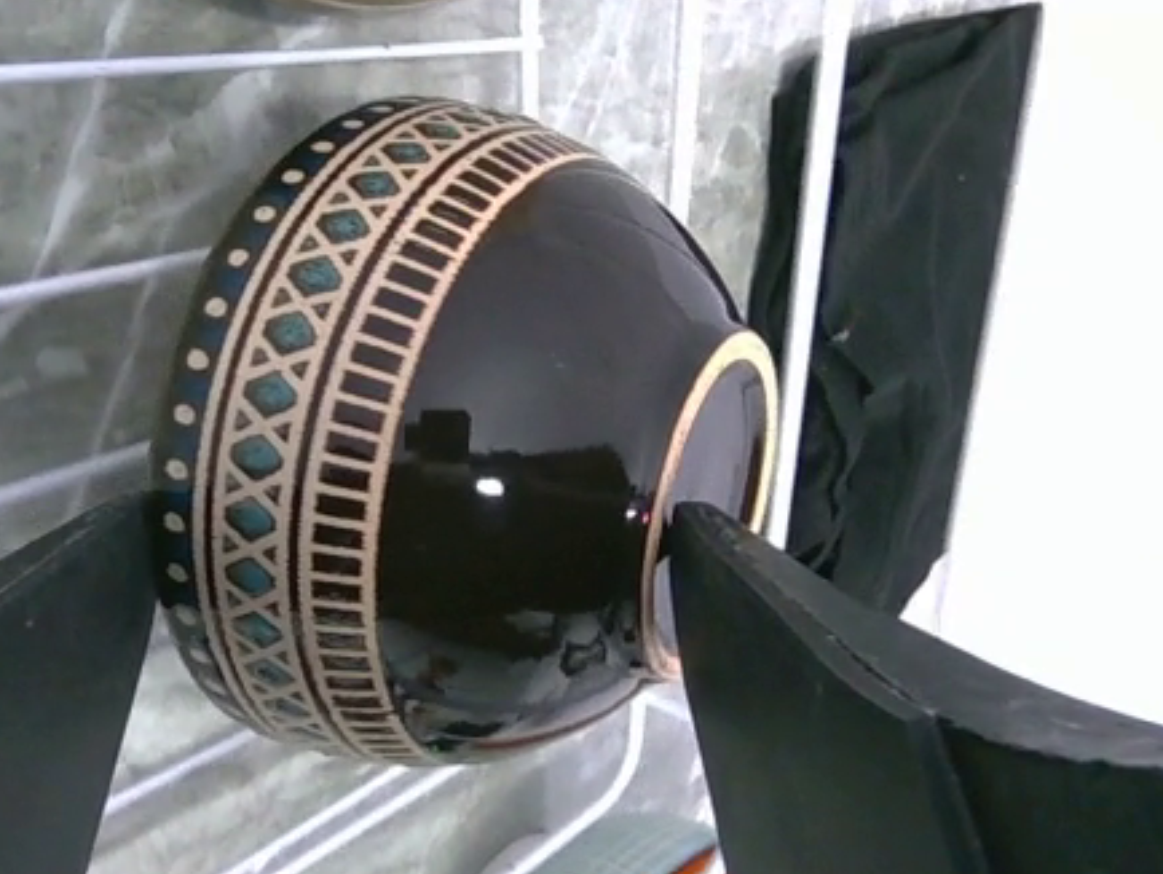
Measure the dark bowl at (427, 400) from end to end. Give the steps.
True size: about 8.9 cm
Edge pixels: (388, 762), (546, 133)
Size in the image = sqrt((546 - 388)^2 + (762 - 133)^2) = 649 px
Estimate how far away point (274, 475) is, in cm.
12.6
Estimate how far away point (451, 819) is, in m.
0.29
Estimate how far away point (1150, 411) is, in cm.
43.0
